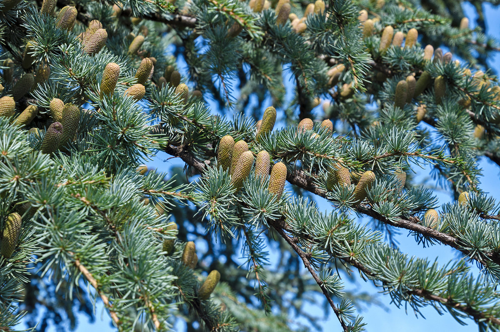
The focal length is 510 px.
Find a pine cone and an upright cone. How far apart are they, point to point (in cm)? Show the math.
Pine cone: pixel (69, 122), depth ≈ 57.8 cm
Upright cone: pixel (241, 169), depth ≈ 58.9 cm
Gap across the image ≈ 20.3 cm
Depth gap = 58.9 - 57.8 = 1.1 cm
Straight-line distance = sqrt(gap across the image^2 + depth gap^2) = sqrt(20.3^2 + 1.1^2) = 20.3 cm
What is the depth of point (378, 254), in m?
0.53
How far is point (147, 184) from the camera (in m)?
0.58
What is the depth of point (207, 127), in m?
0.66
